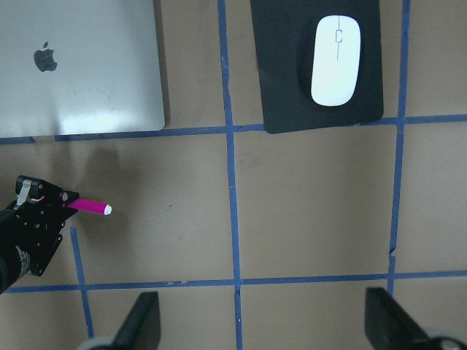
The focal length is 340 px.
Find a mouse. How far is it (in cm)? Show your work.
Pixel: (336, 56)
Opposite edges: (331, 106), (340, 15)
Apparent size = √((340 − 331)² + (106 − 15)²) = 91 px
True size ≈ 11.4 cm
Depth = focal length × true size / apparent size = 340 × 11.4 / 91 = 42.6 cm
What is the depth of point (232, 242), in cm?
51.9
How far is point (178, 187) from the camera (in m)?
0.500
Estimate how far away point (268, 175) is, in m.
0.493
